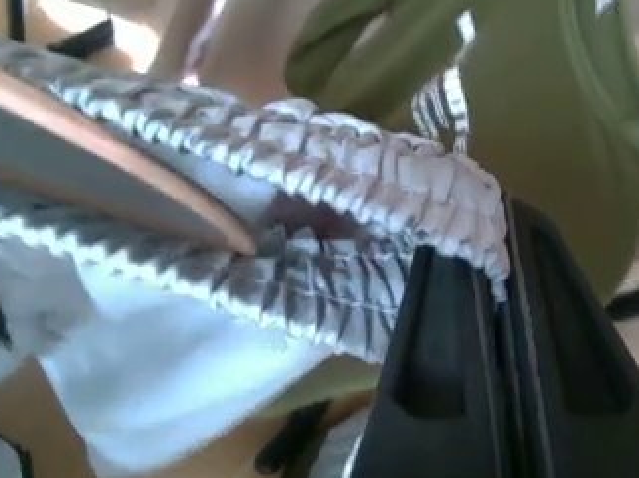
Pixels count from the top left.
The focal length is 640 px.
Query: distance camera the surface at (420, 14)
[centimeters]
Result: 55.5 cm
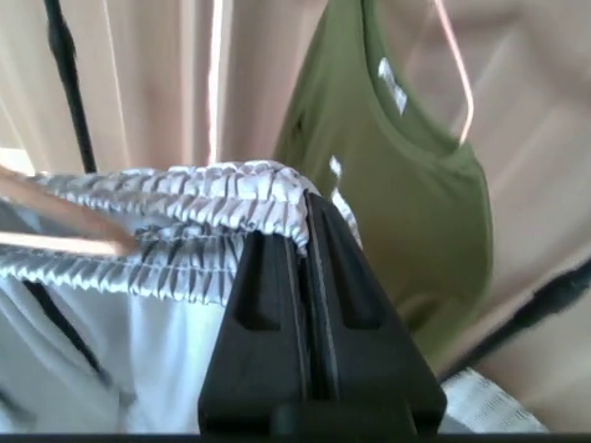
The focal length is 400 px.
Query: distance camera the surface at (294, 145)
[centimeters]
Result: 61.6 cm
